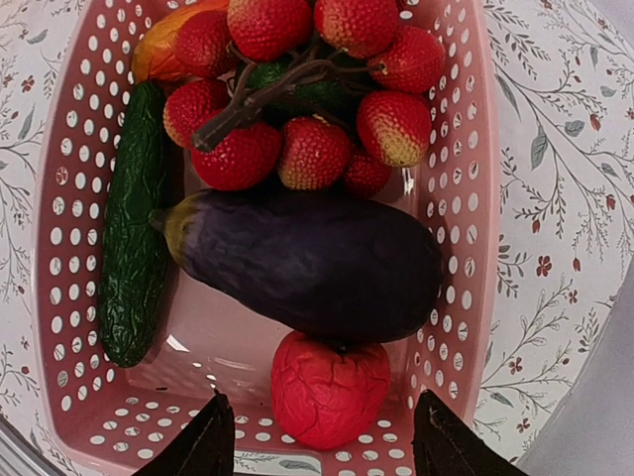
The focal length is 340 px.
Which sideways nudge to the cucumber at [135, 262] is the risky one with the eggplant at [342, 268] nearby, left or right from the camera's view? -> Right.
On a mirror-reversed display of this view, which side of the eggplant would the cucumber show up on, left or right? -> Right.
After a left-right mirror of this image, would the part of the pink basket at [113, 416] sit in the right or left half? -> Right.
